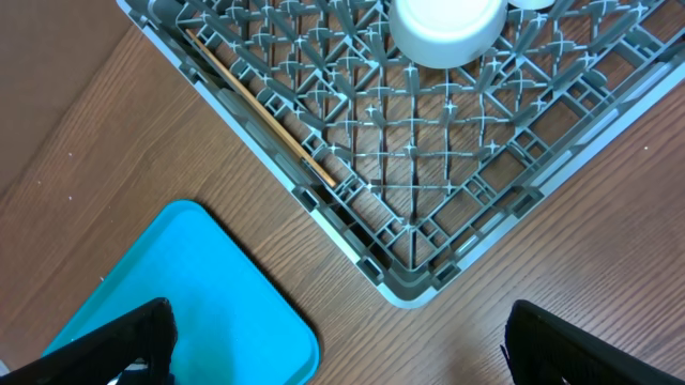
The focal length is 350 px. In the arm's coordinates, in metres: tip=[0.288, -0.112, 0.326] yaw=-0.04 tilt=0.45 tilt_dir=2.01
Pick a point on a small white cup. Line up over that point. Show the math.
Small white cup: at (443, 30)
Going straight down, the gripper lands at: (400, 213)
Offset right in the picture: about 0.041 m
Offset up in the picture: about 0.176 m
Picture right, in the arm's axes = (cos(yaw), sin(yaw)) = (cos(-0.04), sin(-0.04)) = (0.999, -0.040)
Picture up, in the arm's axes = (-sin(yaw), cos(yaw)) = (0.040, 0.999)
Move = offset right * picture right + offset up * picture up = 0.041 * (0.999, -0.040) + 0.176 * (0.040, 0.999) = (0.048, 0.174) m
New position = tip + move = (0.288, -0.112) + (0.048, 0.174) = (0.336, 0.062) m
Distance to move = sqrt(0.048^2 + 0.174^2) = 0.180 m
Lined up before moving (within 0.02 m)? 0.180 >= 0.02, so no
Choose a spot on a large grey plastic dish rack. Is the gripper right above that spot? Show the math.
Large grey plastic dish rack: at (410, 250)
Going straight down, the gripper lands at: (400, 213)
Offset right in the picture: about 0.013 m
Offset up in the picture: about -0.043 m
Picture right, in the arm's axes = (cos(yaw), sin(yaw)) = (cos(-0.04), sin(-0.04)) = (0.999, -0.040)
Picture up, in the arm's axes = (-sin(yaw), cos(yaw)) = (0.040, 0.999)
Move = offset right * picture right + offset up * picture up = 0.013 * (0.999, -0.040) + (-0.043) * (0.040, 0.999) = (0.011, -0.043) m
New position = tip + move = (0.288, -0.112) + (0.011, -0.043) = (0.299, -0.155) m
Distance to move = sqrt(0.011^2 + (-0.043)^2) = 0.044 m
Lined up (within 0.02 m)? 0.044 >= 0.02, so no
